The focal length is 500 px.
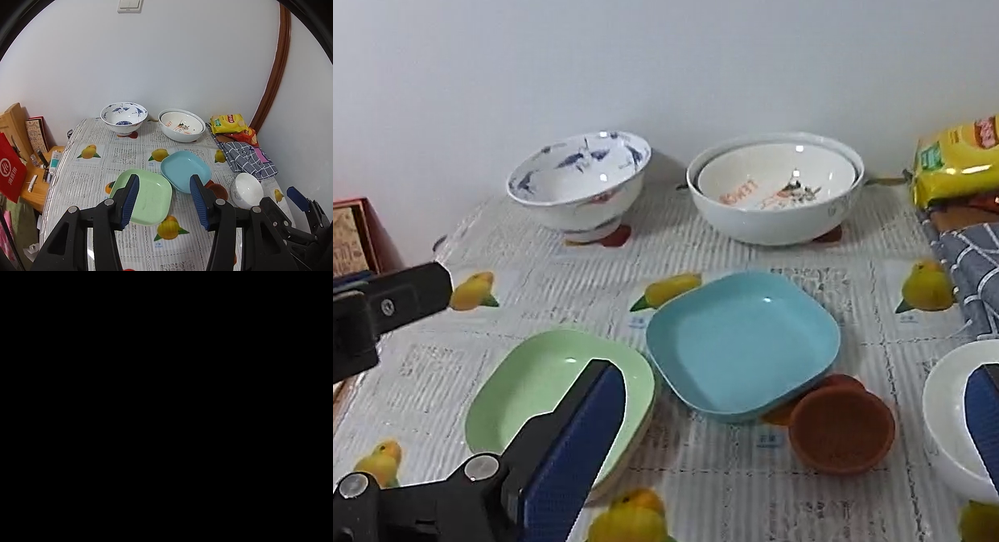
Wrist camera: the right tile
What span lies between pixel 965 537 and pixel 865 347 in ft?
0.61

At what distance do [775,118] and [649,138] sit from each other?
0.555 ft

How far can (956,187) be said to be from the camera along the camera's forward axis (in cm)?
47.5

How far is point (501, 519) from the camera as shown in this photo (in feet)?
0.25

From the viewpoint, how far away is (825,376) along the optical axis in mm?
375

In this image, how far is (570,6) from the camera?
56.1 cm

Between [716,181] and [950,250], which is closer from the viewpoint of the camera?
[950,250]

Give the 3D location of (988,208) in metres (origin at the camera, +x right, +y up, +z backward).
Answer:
(0.369, 0.070, -0.483)

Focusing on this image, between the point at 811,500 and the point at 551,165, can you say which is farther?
the point at 551,165

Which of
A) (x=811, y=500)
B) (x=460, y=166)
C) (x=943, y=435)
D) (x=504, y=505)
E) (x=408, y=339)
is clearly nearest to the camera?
(x=504, y=505)

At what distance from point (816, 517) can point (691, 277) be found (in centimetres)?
26.6

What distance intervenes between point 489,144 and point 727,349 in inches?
19.57

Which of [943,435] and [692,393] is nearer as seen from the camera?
[943,435]

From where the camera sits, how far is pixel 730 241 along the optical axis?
54.6 cm

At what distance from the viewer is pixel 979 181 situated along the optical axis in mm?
457

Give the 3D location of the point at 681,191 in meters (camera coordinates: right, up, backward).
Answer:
(0.020, 0.105, -0.653)

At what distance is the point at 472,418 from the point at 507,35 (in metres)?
0.48

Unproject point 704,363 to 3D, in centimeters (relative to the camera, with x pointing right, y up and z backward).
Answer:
(3.0, -7.6, -40.6)

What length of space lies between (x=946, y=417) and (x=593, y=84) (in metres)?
0.56

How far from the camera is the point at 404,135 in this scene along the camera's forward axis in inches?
28.34

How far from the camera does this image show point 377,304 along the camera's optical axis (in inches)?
5.53

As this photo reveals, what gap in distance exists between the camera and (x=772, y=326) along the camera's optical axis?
0.42 m

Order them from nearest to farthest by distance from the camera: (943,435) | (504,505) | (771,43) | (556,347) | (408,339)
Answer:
(504,505) → (943,435) → (556,347) → (408,339) → (771,43)
